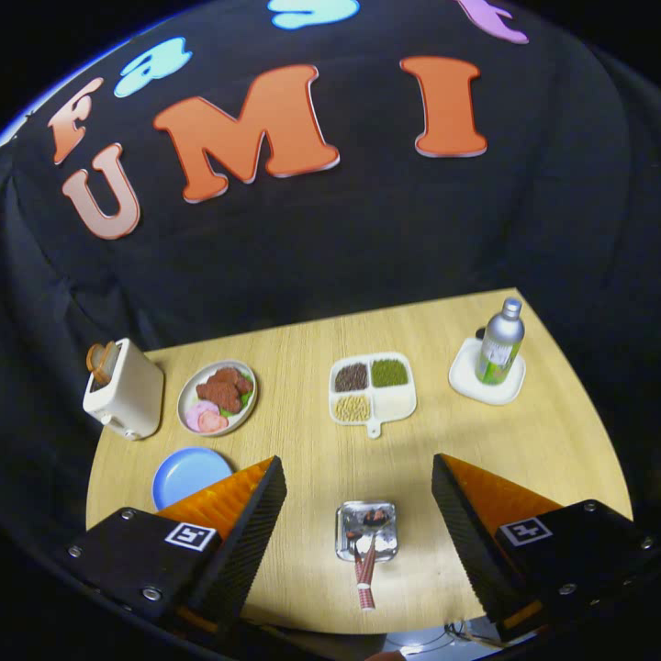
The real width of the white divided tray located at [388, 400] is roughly 16cm.
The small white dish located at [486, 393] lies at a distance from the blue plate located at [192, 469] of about 57cm.
